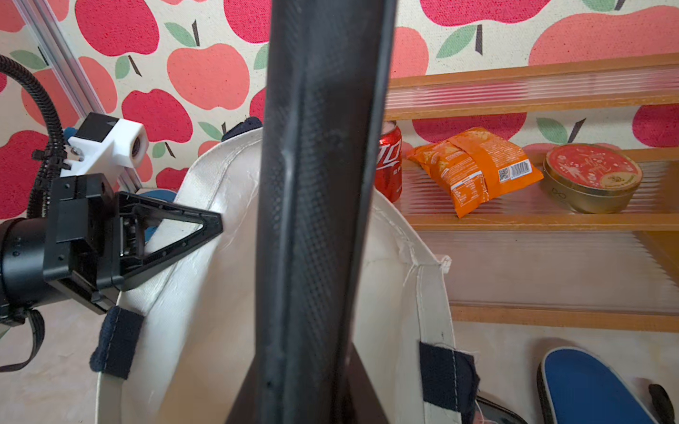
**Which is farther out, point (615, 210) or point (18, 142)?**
point (18, 142)

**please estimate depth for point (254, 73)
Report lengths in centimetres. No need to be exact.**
62

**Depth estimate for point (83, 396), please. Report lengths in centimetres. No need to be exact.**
47

